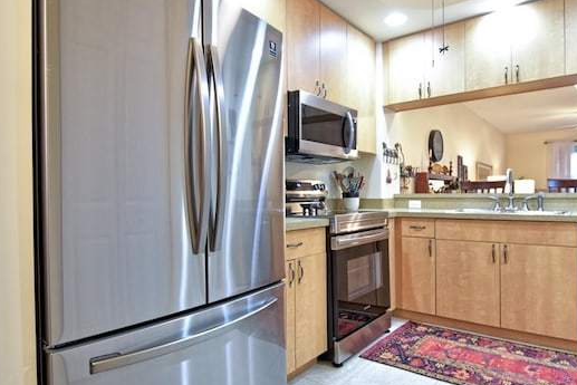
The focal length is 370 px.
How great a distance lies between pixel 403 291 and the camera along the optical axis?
3.02 meters

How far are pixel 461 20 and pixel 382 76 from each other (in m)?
0.76

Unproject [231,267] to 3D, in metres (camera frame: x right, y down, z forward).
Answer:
(-0.21, 0.28, 1.38)

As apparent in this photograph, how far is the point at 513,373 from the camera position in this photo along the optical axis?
206 centimetres

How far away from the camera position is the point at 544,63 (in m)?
2.56

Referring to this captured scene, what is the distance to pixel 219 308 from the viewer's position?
52.4 inches

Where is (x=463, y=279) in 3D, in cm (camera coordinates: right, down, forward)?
(133, 66, 271)

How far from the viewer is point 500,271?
255 centimetres

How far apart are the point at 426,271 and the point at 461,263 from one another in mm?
283

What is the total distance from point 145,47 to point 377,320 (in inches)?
90.2

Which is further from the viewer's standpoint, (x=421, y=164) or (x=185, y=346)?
(x=421, y=164)

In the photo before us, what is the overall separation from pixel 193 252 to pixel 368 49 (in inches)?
107

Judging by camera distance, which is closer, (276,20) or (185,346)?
(185,346)

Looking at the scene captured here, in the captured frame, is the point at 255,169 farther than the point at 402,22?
No

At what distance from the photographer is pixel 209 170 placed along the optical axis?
126 cm

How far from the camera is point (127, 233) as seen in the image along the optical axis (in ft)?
3.55

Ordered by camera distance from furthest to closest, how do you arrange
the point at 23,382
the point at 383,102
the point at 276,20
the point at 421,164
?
1. the point at 421,164
2. the point at 383,102
3. the point at 276,20
4. the point at 23,382

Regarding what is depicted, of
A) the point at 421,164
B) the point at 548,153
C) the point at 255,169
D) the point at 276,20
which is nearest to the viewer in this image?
the point at 255,169

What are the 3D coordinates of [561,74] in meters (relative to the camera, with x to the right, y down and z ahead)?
(1.92, -0.83, 2.48)

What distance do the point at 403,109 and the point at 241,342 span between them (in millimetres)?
2841

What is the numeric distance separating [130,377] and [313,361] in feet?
4.75

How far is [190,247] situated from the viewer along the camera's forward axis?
1232mm

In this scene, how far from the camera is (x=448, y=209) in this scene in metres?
3.31
